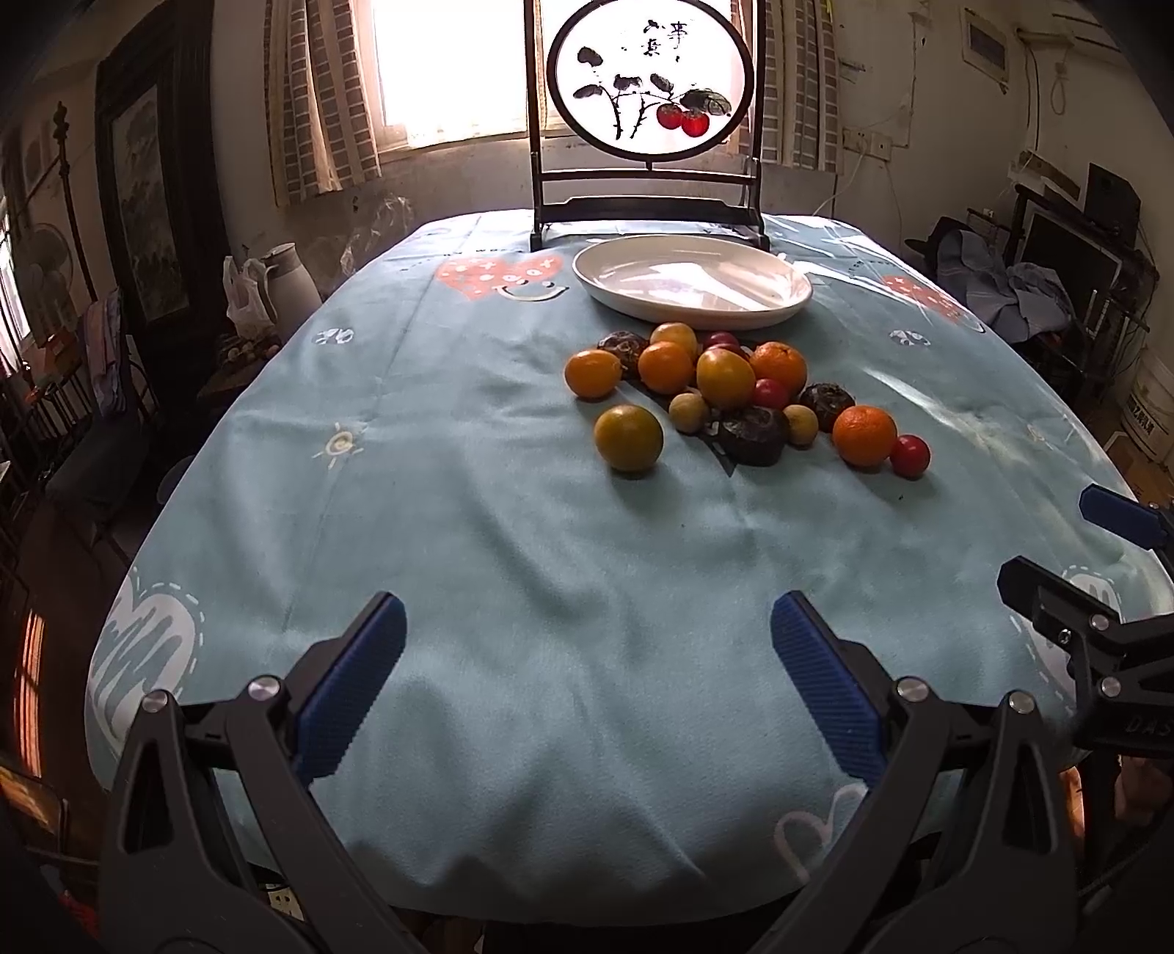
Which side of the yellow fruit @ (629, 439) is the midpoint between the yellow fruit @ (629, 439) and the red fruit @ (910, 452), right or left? right
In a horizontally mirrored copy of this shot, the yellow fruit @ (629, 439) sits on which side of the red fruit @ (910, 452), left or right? right
